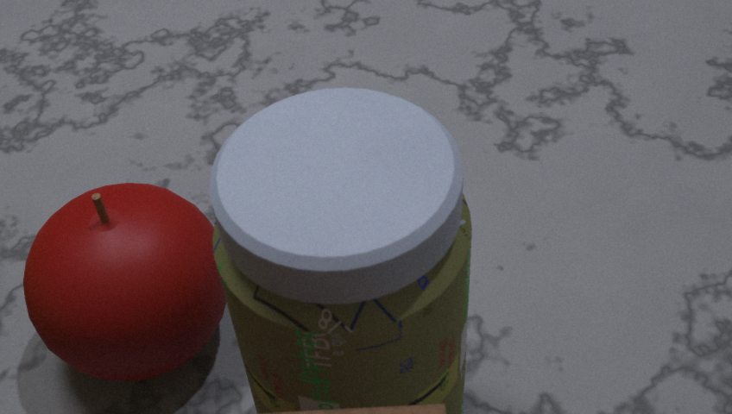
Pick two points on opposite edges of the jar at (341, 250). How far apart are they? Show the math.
Real span ≈ 5.8 cm
Edges: (213, 250), (470, 250)
Span in pixels = 470 − 213 = 257 px
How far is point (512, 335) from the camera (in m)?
0.301
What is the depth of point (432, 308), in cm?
20.0
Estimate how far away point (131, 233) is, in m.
0.265
